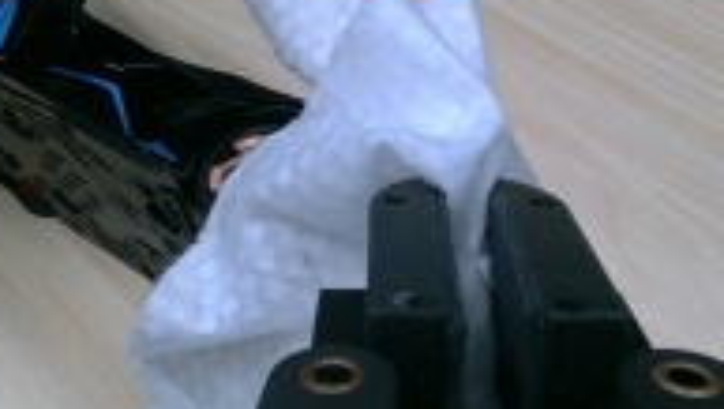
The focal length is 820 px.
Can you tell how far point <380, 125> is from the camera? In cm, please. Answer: 10.7 centimetres.
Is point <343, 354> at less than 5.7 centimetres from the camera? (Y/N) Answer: N.
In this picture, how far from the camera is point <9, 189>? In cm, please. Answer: 21.7 centimetres.
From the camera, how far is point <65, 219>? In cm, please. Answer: 20.4 centimetres.
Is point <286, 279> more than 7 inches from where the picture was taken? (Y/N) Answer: N.
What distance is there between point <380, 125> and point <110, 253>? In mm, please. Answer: 117 millimetres.
